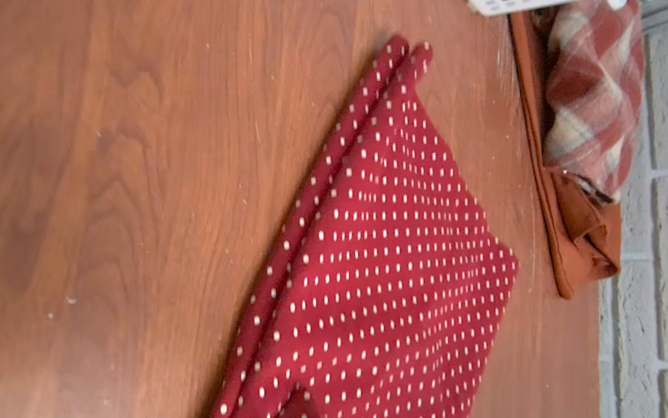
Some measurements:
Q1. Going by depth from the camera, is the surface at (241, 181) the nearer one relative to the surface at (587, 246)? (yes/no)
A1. Yes.

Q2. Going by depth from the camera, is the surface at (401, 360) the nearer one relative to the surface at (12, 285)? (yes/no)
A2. No.

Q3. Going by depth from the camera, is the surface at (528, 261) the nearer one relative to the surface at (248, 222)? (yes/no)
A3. No.

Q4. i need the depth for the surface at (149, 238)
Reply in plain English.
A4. The z-distance from the camera to the surface at (149, 238) is 0.181 m.

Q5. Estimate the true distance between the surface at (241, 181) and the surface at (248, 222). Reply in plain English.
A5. Between the surface at (241, 181) and the surface at (248, 222), the distance is 0.022 m.

